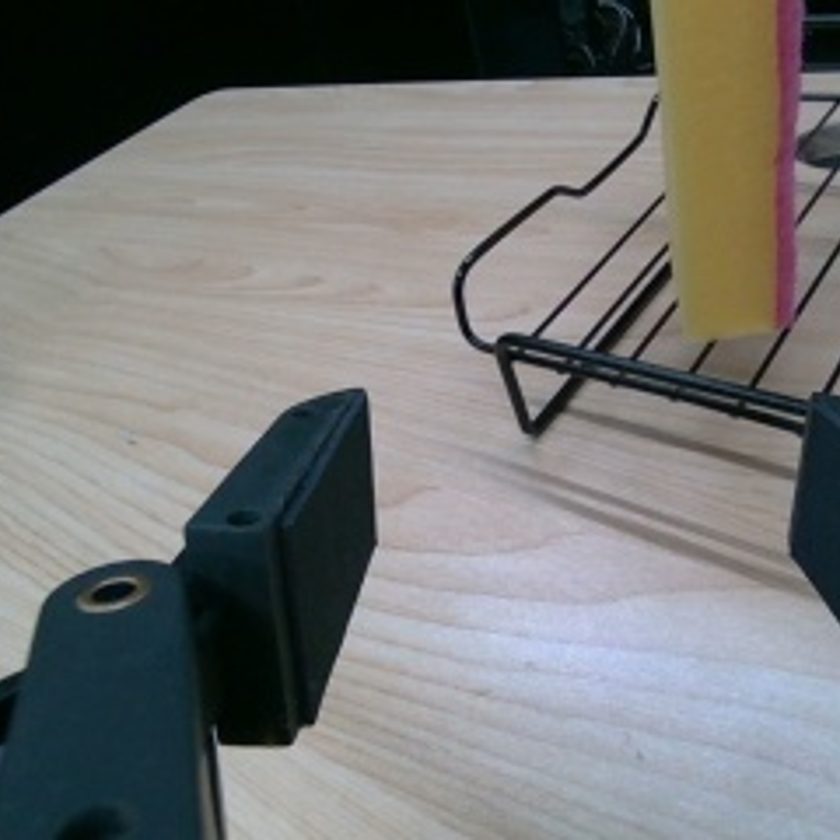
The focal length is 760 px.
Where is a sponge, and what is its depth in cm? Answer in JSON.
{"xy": [729, 43], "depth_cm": 16.1}
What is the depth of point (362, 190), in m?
0.432
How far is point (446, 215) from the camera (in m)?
0.387
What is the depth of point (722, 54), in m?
0.163
